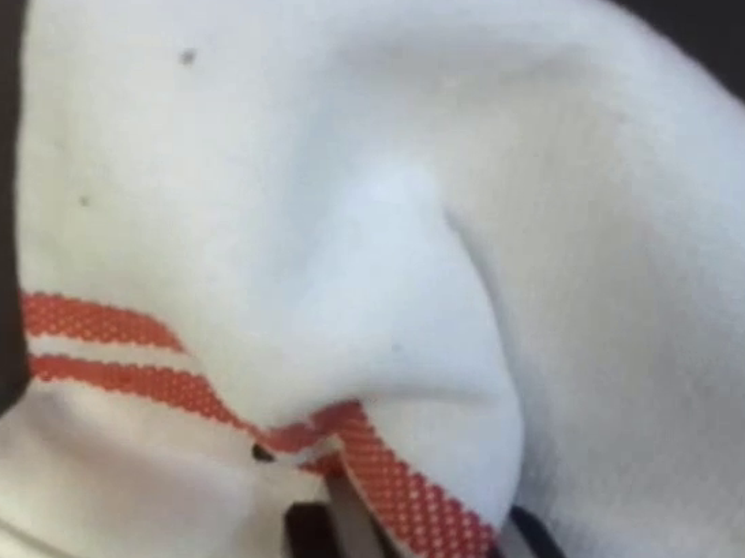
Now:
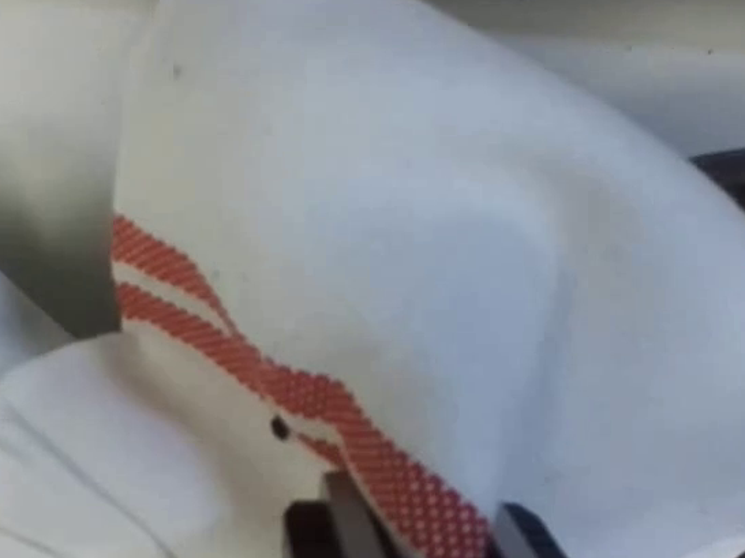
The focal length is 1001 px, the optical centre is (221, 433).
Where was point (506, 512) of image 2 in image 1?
moved
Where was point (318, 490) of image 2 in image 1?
moved
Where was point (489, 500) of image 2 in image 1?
moved
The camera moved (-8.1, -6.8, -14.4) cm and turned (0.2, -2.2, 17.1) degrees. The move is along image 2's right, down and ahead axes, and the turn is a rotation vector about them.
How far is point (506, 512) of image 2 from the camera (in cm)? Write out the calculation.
Same point in image 1: it moved, so can't triangulate
Estimated depth ≈ 14.5 cm
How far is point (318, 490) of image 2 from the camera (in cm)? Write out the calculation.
Same point in image 1: it moved, so can't triangulate
Estimated depth ≈ 16.3 cm
